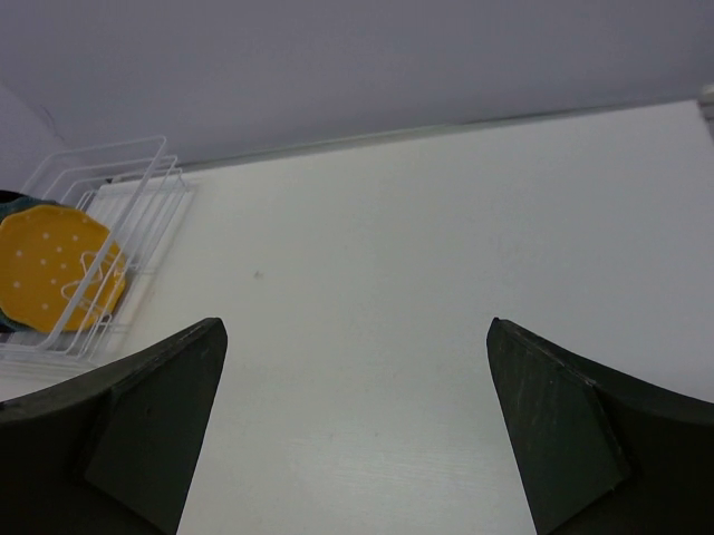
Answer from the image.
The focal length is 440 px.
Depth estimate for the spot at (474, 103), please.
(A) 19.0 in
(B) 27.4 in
B
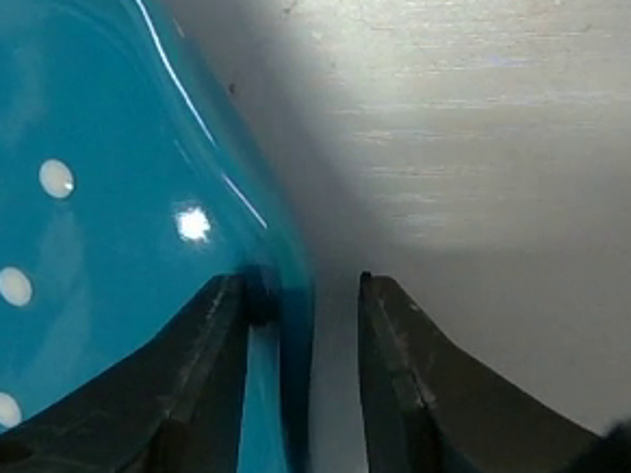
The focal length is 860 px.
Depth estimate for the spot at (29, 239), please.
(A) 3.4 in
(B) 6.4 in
B
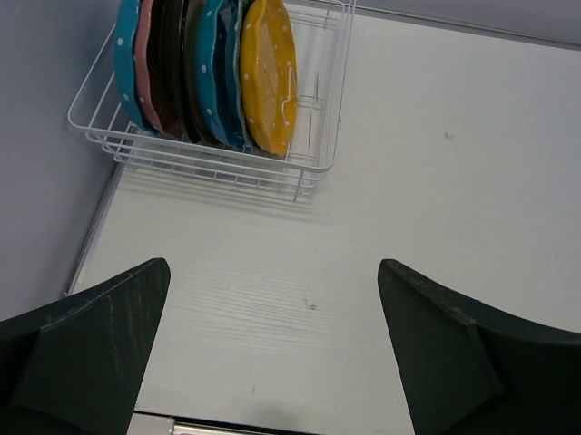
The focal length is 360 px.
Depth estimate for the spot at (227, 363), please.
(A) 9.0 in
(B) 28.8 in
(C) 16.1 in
C
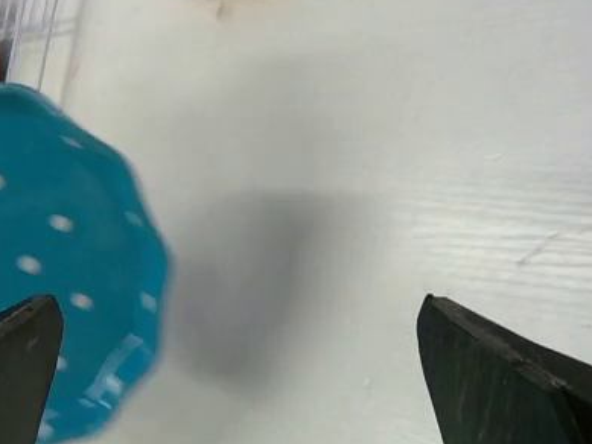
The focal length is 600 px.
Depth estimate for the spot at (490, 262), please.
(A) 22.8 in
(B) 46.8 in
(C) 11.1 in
C
